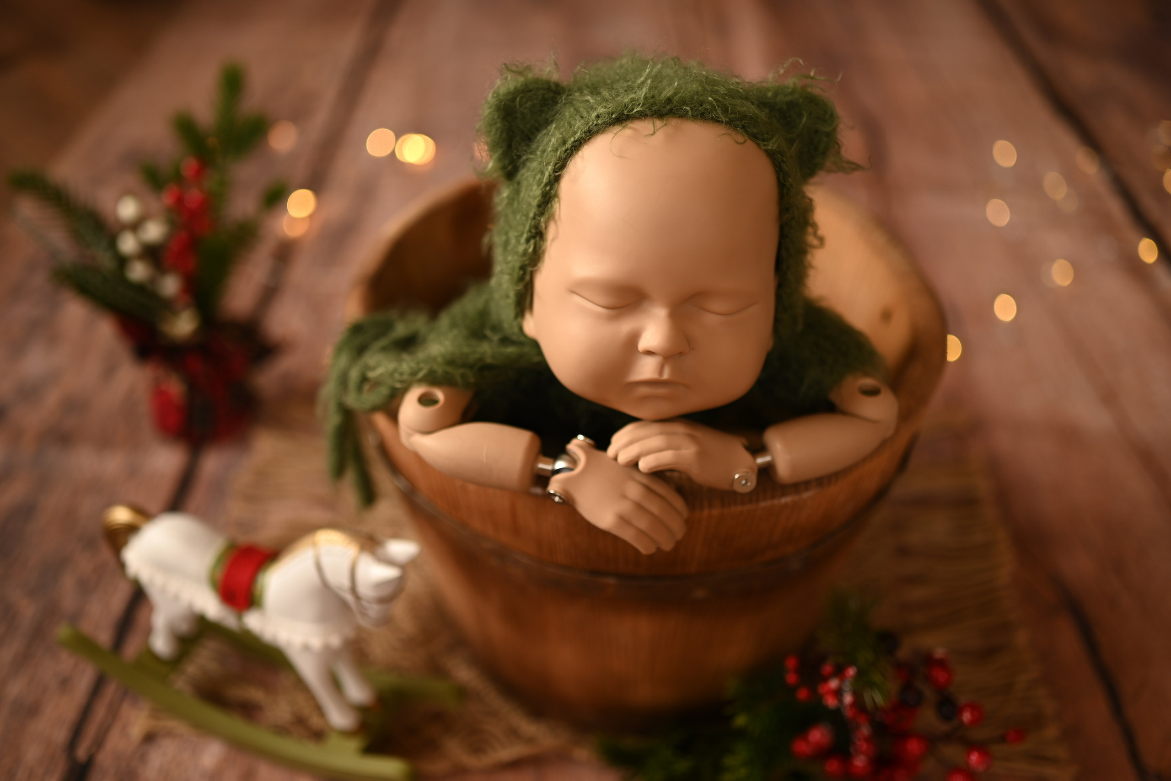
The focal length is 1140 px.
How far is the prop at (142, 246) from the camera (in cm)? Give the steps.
Edges: (41, 171), (178, 439)
Actual size ~ 18.5 cm
Apparent size = sqrt((178 - 41)**2 + (439 - 171)**2) = 301 px
Distance = focal length * actual size / apparent size = 1140 * 18.5 / 301 = 70.1 cm
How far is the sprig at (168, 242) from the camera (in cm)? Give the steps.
Edges: (72, 289), (282, 183)
Actual size ~ 14.1 cm
Apparent size = sqrt((282 - 72)**2 + (289 - 183)**2) = 235 px
Distance = focal length * actual size / apparent size = 1140 * 14.1 / 235 = 68.4 cm
